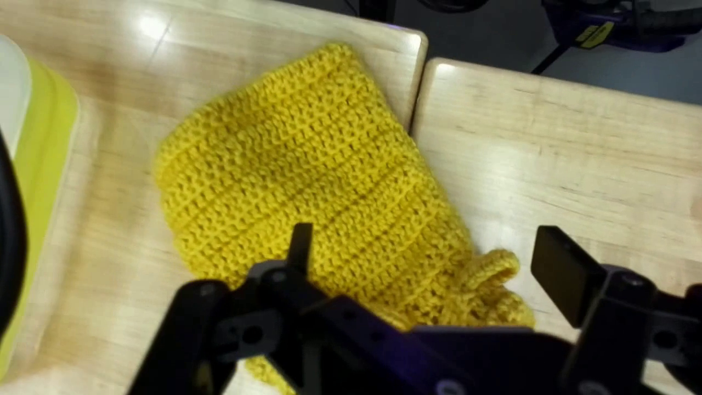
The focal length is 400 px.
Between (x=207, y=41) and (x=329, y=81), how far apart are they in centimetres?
9.9

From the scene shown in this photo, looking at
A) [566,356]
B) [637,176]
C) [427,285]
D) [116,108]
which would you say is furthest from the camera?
[116,108]

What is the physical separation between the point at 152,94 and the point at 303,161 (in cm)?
12.4

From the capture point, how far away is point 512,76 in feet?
0.881

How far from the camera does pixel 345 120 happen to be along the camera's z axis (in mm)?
252

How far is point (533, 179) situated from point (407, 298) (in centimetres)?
11.6

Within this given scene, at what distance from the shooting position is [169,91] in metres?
0.283

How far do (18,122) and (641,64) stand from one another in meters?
1.466

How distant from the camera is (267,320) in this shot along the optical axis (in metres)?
0.113

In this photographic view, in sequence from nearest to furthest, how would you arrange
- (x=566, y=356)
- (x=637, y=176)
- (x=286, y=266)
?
(x=566, y=356) < (x=286, y=266) < (x=637, y=176)

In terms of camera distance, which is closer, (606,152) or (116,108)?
(606,152)

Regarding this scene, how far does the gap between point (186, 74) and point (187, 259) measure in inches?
5.11

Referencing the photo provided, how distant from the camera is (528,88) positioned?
26.7 cm

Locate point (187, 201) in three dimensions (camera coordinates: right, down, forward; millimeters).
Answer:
(-97, 2, 238)

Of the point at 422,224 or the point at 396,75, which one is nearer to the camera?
the point at 422,224

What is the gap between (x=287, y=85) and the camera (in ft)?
0.832

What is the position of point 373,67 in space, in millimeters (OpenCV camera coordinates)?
(15, -89, 275)

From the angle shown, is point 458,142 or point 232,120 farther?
point 458,142

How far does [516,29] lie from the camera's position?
1110mm

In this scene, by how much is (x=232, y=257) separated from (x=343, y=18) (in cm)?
17.7

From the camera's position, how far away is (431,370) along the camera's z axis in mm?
73

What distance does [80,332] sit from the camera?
276 millimetres

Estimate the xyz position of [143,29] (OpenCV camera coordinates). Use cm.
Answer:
(-14.7, -12.0, 28.6)
